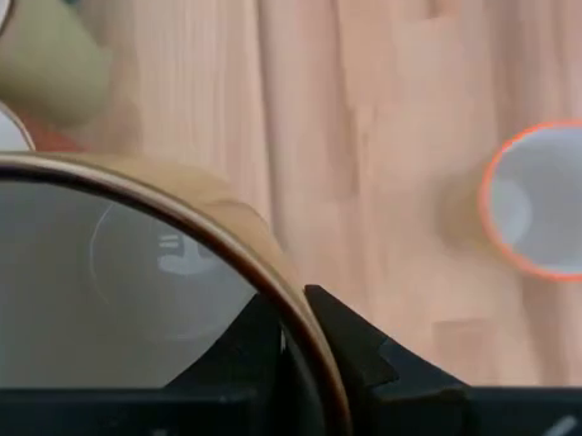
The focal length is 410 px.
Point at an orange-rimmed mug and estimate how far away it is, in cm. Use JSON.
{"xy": [569, 213], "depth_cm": 24.1}
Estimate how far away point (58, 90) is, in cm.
27.0
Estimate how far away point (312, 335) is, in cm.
7.2
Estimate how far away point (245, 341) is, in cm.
7.3
